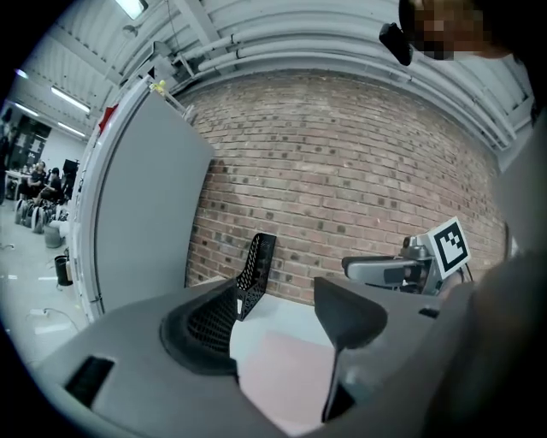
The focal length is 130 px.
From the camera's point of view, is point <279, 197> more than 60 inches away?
no

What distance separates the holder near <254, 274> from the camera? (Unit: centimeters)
approximately 62.6 centimeters

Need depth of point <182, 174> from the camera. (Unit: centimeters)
approximately 54.4 centimeters

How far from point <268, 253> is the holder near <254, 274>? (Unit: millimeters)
approximately 134 millimeters

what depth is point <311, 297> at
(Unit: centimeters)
approximately 57.0 centimeters

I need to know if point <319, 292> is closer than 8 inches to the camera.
yes

